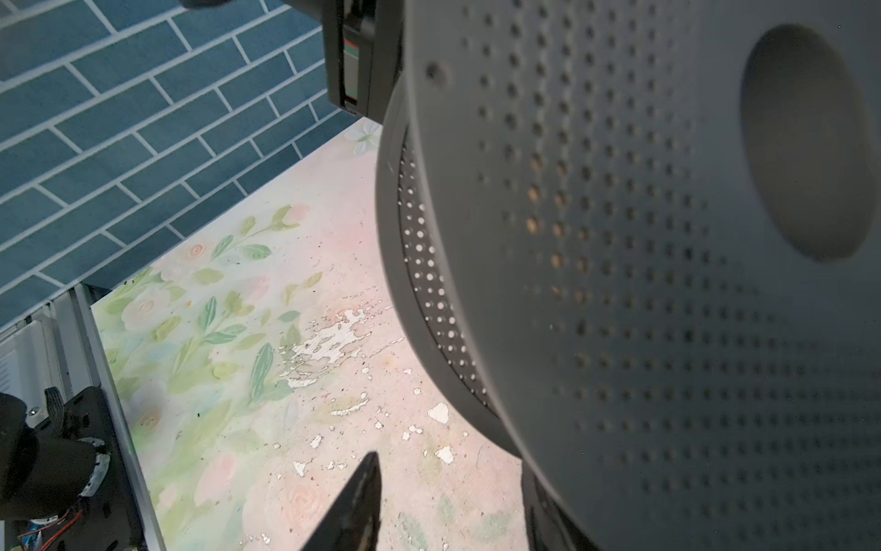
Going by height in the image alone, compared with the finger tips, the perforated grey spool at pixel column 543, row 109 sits higher.
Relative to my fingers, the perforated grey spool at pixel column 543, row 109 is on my right.
